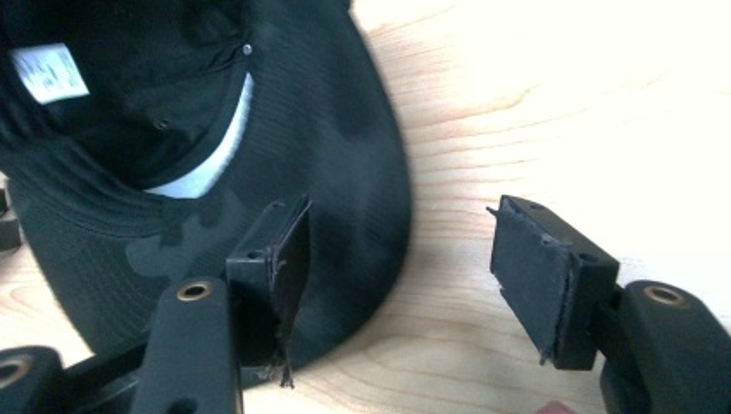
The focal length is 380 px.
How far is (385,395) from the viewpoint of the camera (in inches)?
4.95

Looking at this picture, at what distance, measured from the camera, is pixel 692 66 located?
151mm

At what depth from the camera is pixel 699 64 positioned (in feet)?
0.49

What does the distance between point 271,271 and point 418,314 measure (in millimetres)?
80

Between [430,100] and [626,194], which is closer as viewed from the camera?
[626,194]

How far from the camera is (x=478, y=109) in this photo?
0.18m

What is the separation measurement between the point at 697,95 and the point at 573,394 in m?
0.12

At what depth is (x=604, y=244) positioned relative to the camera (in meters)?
0.13

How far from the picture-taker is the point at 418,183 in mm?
172

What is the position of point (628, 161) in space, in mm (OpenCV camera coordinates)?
(99, -17, 139)

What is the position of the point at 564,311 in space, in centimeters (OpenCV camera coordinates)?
(3.9, 2.0, 7.3)

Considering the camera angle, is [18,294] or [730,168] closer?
[730,168]

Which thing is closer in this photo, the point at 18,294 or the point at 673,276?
the point at 673,276

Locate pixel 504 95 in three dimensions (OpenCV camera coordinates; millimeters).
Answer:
(68, -55, 182)

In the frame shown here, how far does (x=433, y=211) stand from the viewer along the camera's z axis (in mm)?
161

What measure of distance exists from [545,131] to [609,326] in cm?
11.4

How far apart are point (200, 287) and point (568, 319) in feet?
0.23

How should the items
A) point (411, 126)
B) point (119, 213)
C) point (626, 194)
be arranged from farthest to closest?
1. point (119, 213)
2. point (411, 126)
3. point (626, 194)

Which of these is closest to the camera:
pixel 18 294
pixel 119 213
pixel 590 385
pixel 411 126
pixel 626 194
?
pixel 590 385

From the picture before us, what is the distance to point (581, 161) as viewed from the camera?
0.15 metres

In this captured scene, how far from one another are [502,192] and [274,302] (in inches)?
4.36

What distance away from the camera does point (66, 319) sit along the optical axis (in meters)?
0.22
